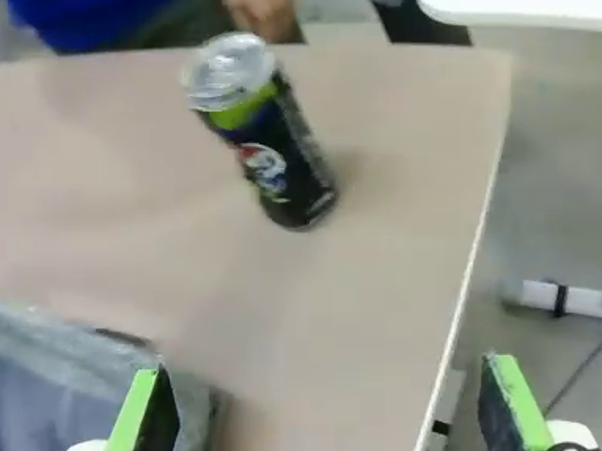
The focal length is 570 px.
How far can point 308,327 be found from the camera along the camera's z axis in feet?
1.15

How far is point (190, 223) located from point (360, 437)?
21.0 centimetres

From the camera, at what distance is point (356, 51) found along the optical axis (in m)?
0.47

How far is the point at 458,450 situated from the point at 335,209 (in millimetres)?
887

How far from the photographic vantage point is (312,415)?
1.051 feet

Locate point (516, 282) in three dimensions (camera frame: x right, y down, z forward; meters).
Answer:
(0.476, 0.126, 1.198)

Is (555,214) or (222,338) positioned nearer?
(222,338)

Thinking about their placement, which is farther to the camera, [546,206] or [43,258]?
[546,206]

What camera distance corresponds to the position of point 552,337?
1.14 m

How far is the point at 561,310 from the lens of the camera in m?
1.13

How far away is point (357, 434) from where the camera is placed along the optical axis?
0.30m

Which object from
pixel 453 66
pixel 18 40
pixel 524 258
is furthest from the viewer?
pixel 18 40

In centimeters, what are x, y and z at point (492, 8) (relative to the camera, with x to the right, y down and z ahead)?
(16.7, -18.9, 45.3)

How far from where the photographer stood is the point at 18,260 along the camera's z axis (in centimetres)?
48.1

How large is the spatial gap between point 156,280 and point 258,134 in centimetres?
15.3

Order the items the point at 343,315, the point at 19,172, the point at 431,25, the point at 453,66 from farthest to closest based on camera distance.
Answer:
the point at 431,25 > the point at 19,172 > the point at 453,66 > the point at 343,315

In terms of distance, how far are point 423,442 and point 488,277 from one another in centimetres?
103.1

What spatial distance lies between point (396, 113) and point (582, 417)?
37.39 inches

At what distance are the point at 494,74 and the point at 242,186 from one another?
211 millimetres

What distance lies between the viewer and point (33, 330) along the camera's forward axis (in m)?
0.33

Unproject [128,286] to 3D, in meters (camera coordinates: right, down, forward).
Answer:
(-0.132, 0.047, 0.420)

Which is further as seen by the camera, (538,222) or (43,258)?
(538,222)

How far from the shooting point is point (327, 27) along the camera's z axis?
189.7 cm
